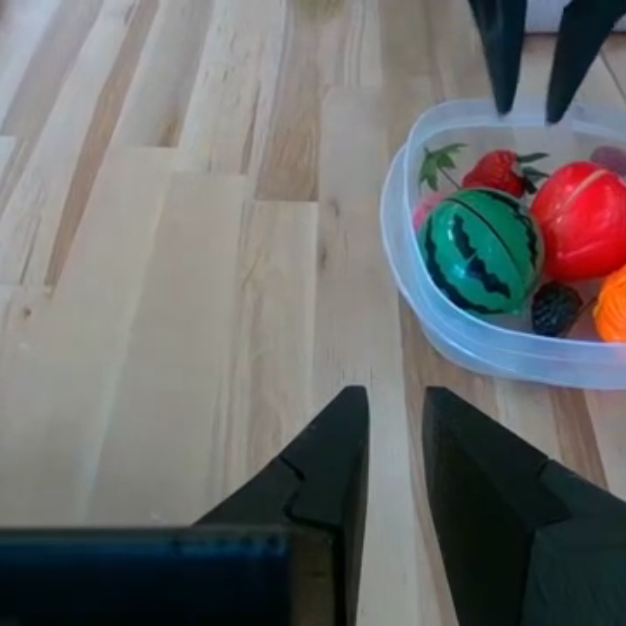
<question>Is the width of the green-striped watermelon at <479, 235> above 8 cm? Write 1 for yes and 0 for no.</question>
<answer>0</answer>
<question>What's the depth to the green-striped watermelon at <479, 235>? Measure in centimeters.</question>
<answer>23.6</answer>
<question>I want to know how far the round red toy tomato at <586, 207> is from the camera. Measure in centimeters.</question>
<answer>25.6</answer>
